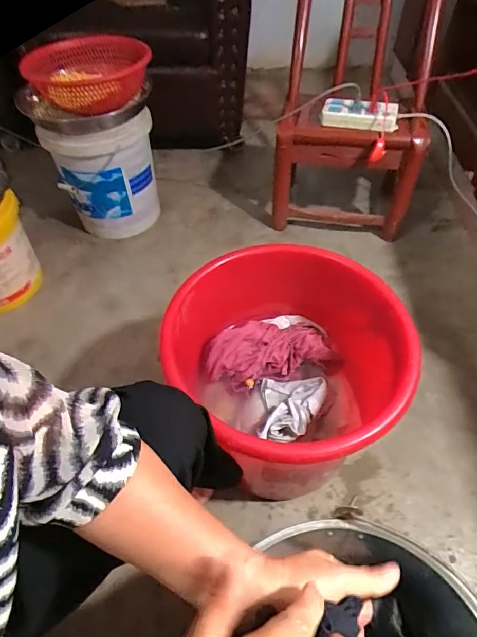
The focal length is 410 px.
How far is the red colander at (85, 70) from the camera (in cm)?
94.1
